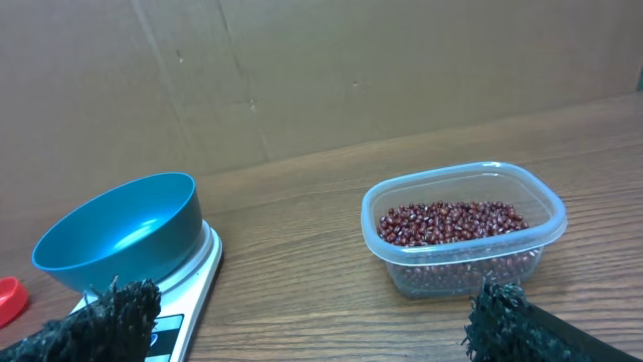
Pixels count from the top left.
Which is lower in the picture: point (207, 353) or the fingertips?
Point (207, 353)
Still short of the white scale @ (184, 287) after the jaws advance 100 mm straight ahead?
Yes
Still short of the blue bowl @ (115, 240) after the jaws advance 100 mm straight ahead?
Yes
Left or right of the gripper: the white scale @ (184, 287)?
Left
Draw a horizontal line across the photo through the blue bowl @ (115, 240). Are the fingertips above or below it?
Below
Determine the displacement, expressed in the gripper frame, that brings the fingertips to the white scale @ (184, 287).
Left by 14.4 cm, down by 17.6 cm, forward by 19.3 cm
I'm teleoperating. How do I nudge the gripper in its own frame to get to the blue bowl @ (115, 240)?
Left by 26.1 cm, down by 17.0 cm, forward by 26.8 cm
